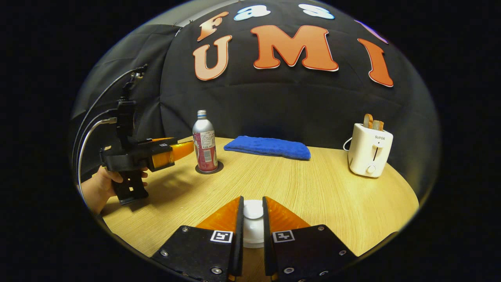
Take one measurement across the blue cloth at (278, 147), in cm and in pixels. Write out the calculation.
Actual span ~ 33.5 cm
Endpoints: (229, 142), (309, 151)
Apparent span = sqrt((309 - 229)**2 + (151 - 142)**2) = 81 px
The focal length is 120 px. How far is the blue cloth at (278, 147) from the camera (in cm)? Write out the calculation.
Distance from the camera = focal length * actual span / apparent span = 120 * 33.5 / 81 = 49.6 cm
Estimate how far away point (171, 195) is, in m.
0.227
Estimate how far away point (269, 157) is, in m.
0.446
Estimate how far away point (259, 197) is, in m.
0.238
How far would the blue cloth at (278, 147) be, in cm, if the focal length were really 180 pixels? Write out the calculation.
Distance from the camera = focal length * actual span / apparent span = 180 * 33.5 / 81 = 74.4 cm
